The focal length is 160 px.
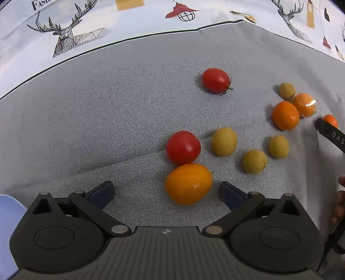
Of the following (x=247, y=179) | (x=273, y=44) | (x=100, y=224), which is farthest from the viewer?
(x=273, y=44)

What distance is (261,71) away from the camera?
0.193 metres

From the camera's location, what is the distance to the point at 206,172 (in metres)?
0.127

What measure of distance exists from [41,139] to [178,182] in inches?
6.99

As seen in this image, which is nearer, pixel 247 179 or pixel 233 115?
pixel 247 179

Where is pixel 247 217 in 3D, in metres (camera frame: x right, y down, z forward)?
(0.040, 0.037, 0.068)

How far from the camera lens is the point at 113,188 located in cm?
13.9

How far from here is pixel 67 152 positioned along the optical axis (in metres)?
0.154

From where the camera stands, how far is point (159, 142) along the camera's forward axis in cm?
15.8

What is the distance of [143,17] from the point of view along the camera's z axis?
0.240 metres

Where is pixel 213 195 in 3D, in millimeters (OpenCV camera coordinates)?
(43, 49, 141)

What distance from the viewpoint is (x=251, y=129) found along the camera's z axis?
0.164m

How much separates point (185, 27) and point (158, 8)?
0.318 ft

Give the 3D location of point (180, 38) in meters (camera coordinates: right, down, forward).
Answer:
(0.019, -0.166, 0.215)

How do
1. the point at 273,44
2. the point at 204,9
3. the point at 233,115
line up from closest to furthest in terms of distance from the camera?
the point at 233,115 → the point at 273,44 → the point at 204,9

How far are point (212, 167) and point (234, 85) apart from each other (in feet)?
0.366

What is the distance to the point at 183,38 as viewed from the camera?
0.215m

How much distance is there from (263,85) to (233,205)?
17.1 centimetres

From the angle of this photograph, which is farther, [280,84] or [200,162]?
[280,84]

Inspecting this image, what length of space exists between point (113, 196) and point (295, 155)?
0.207 metres

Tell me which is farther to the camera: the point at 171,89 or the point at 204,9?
the point at 204,9

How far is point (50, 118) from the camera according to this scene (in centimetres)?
16.8

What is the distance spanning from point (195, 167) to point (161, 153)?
4.1 cm
